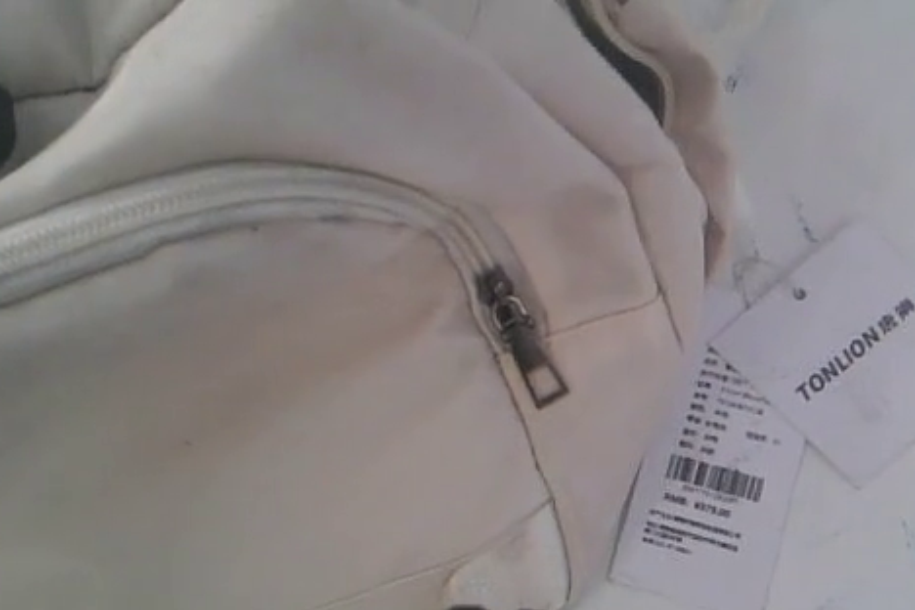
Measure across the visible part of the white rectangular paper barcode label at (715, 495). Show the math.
Real size ≈ 7.5 cm
Edges: (683, 599), (750, 384)
Apparent size = √((750 - 683)² + (599 - 384)²) = 225 px
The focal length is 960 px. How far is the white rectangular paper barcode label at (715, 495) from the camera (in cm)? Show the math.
Depth = focal length × real size / apparent size = 960 × 7.5 / 225 = 32.0 cm
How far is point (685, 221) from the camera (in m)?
0.271
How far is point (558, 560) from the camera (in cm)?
26.4
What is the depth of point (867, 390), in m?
0.315
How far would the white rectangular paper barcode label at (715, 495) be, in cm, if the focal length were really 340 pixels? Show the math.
Depth = focal length × real size / apparent size = 340 × 7.5 / 225 = 11.3 cm
